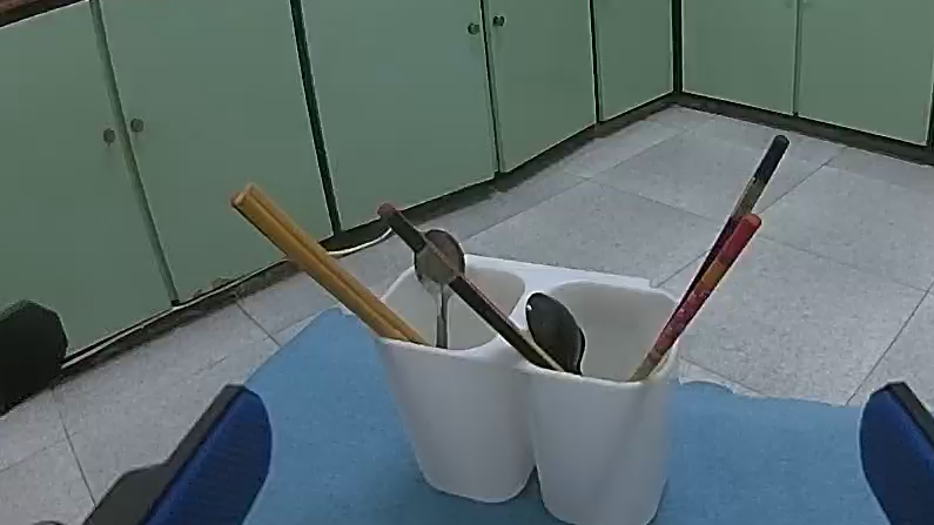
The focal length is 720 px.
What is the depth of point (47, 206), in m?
1.147
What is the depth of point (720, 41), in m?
2.377
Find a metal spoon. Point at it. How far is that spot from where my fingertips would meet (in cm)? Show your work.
Where the fingertips would meet: pixel (573, 392), depth ≈ 12.9 cm
Metal spoon: pixel (553, 329), depth ≈ 34.4 cm
Forward = object depth - fingertip depth = 34.4 - 12.9 = 21.5 cm
Right of the fingertips ≈ -0.8 cm
Down from the fingertips ≈ 2.9 cm
Straight-line distance = sqrt(forward^2 + right^2 + down^2) = sqrt(21.5^2 + (-0.8)^2 + 2.9^2) = 21.7 cm
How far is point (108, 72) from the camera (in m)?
1.184
